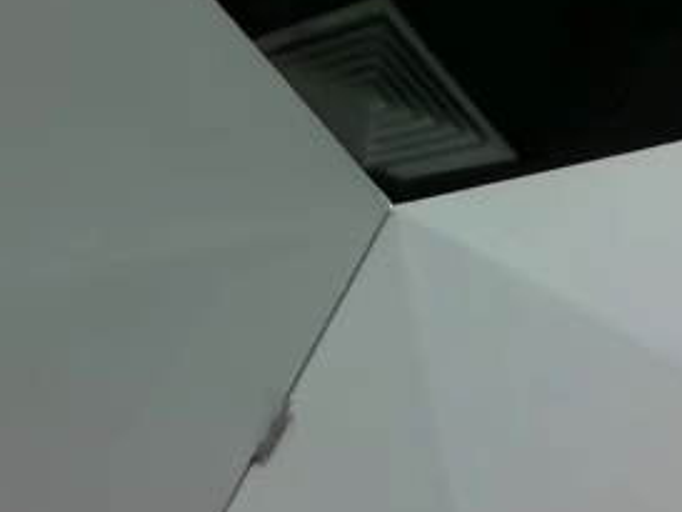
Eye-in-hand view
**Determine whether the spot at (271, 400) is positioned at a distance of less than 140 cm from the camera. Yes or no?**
Yes.

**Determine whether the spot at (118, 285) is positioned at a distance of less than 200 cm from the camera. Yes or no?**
Yes.

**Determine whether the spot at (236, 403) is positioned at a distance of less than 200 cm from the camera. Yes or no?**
Yes.

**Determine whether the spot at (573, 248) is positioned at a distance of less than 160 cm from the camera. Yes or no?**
Yes.

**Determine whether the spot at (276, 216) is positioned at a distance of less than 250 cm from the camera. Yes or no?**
Yes.

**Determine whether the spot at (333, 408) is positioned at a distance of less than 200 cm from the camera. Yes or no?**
Yes.

